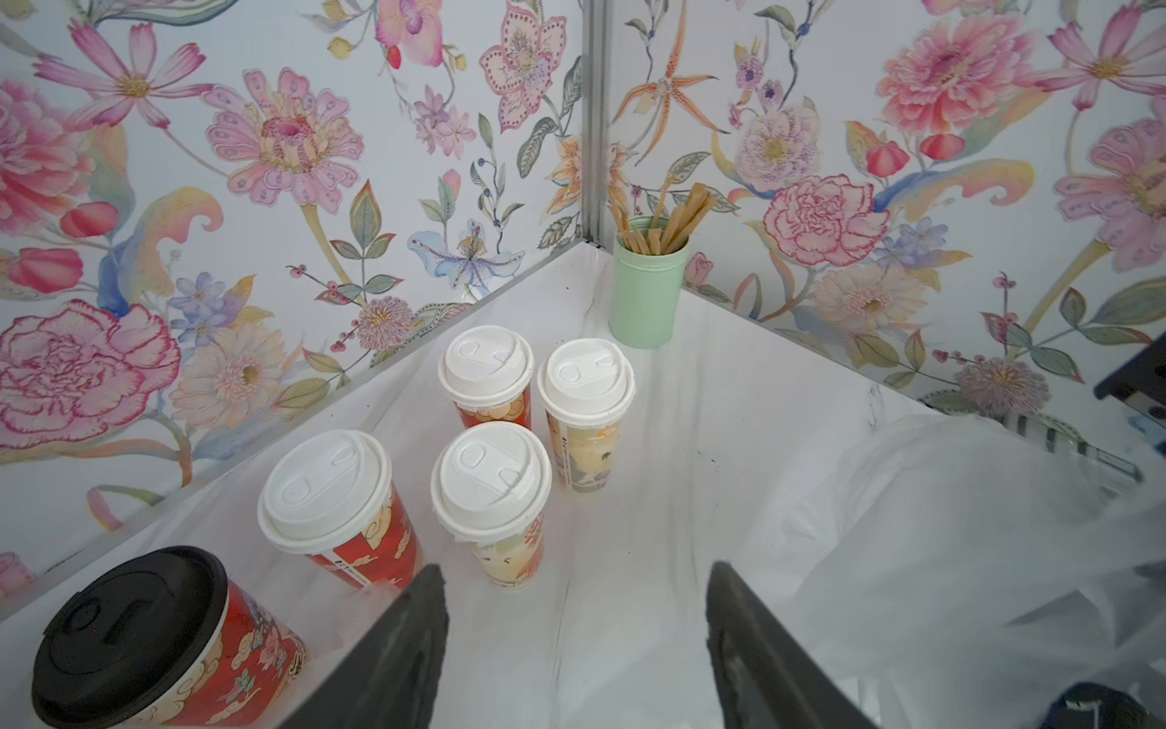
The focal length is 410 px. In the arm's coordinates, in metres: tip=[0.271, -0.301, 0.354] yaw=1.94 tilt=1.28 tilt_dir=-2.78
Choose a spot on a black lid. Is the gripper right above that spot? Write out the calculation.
Black lid: pixel (126, 625)
Where the gripper would land: below the image
Gap right in the image ≈ -0.263 m
Gap up in the image ≈ 0.038 m
Image right, in the arm's axes = (cos(yaw), sin(yaw)) = (cos(1.94), sin(1.94)) = (-0.361, 0.933)
Image up, in the arm's axes = (-sin(yaw), cos(yaw)) = (-0.933, -0.361)
Move = gap right × image right + gap up × image up = -0.263 × (-0.361, 0.933) + 0.038 × (-0.933, -0.361) = (0.059, -0.259) m
Target = tip + move = (0.271, -0.301) + (0.059, -0.259) = (0.330, -0.560) m
Length of the move = √(0.059² + (-0.259)²) = 0.266 m
Lined up (within 0.02 m)? 0.266 ≥ 0.02, so no
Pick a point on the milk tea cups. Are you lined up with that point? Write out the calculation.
Milk tea cups: pixel (504, 555)
Where the gripper would land: below the image
Gap right in the image ≈ -0.057 m
Gap up in the image ≈ 0.099 m
Image right, in the arm's axes = (cos(yaw), sin(yaw)) = (cos(1.94), sin(1.94)) = (-0.361, 0.933)
Image up, in the arm's axes = (-sin(yaw), cos(yaw)) = (-0.933, -0.361)
Move = gap right × image right + gap up × image up = -0.057 × (-0.361, 0.933) + 0.099 × (-0.933, -0.361) = (-0.072, -0.089) m
Target = tip + move = (0.271, -0.301) + (-0.072, -0.089) = (0.199, -0.390) m
Length of the move = √((-0.072)² + (-0.089)²) = 0.114 m
Lined up (within 0.02 m)? 0.114 ≥ 0.02, so no
